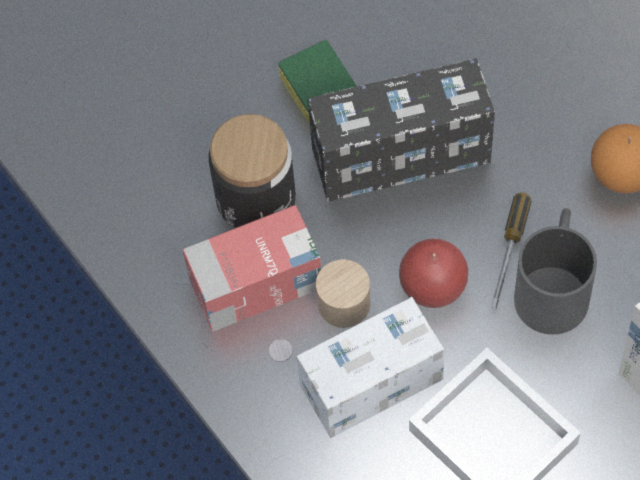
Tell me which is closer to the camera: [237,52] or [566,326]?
[566,326]

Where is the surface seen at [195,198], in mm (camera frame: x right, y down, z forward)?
(-127, -42, 2030)

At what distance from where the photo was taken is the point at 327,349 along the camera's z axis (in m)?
1.868

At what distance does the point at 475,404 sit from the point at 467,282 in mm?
120

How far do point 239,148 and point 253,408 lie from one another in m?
0.251

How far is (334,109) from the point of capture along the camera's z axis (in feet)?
6.393

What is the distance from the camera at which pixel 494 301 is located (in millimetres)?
1953

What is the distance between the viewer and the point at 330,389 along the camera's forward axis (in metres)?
1.850

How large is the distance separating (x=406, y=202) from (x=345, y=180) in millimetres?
72

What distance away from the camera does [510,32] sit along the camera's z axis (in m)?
2.103

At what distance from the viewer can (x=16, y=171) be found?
205.2 cm

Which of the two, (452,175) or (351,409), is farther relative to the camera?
(452,175)

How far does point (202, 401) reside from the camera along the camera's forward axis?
1.931 meters

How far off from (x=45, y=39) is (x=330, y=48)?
308mm

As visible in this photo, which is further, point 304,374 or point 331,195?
point 331,195

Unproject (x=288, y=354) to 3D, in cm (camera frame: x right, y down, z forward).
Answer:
(-3.1, 11.2, 194.7)

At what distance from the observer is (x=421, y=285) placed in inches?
75.55
